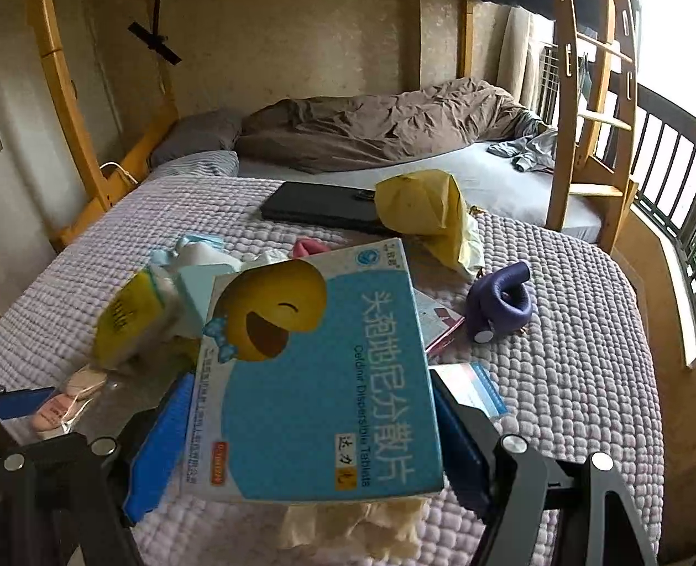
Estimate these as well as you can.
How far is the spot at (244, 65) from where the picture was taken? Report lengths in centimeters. approximately 188.0 cm
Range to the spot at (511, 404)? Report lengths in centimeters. approximately 22.5 cm
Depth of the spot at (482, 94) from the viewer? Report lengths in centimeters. approximately 164.7 cm
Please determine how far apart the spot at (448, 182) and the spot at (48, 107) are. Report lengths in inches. approximately 72.9 in
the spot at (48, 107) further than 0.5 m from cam yep
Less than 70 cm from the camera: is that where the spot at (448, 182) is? yep
